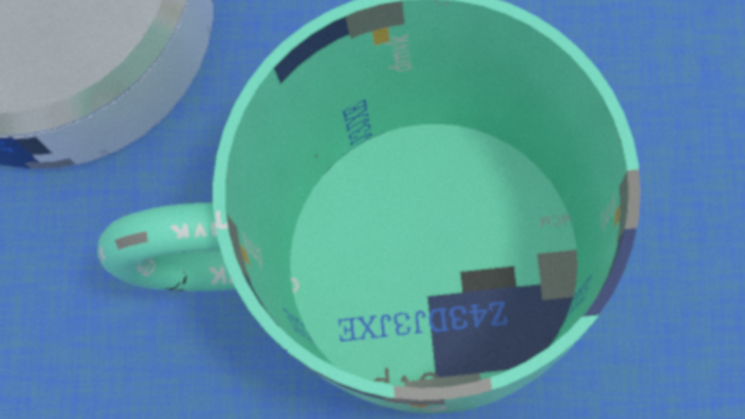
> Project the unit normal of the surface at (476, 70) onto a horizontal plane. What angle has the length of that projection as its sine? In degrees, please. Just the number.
86
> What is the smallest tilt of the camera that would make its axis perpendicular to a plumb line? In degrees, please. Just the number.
74
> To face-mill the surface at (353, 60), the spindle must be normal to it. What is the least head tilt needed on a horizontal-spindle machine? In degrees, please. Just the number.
3
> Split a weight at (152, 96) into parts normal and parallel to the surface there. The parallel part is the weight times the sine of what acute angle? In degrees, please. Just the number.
90
